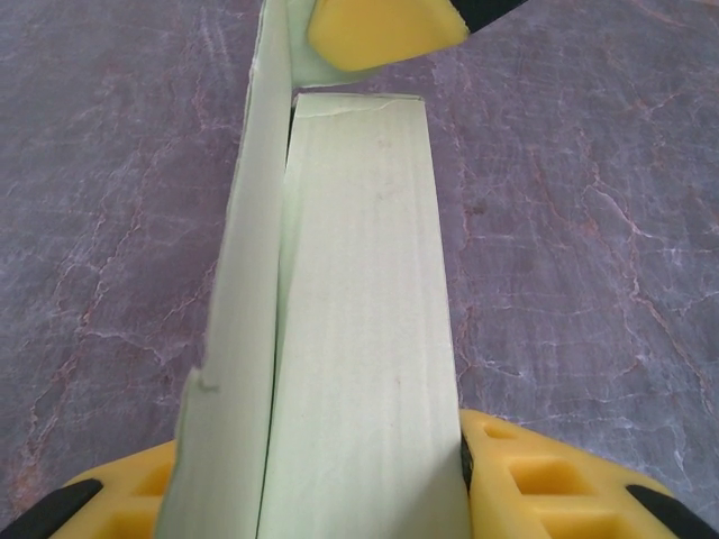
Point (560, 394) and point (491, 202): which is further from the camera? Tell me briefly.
Point (491, 202) is more distant.

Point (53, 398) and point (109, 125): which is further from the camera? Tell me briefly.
Point (109, 125) is more distant.

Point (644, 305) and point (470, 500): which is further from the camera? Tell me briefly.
Point (644, 305) is more distant.

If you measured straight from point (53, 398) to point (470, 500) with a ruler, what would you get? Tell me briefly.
approx 178 millimeters

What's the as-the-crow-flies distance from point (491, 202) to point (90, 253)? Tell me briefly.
It comes to 216 millimeters.

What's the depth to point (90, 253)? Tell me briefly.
Approximately 219 millimeters.

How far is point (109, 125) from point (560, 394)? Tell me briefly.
Straight line: 294 millimeters.

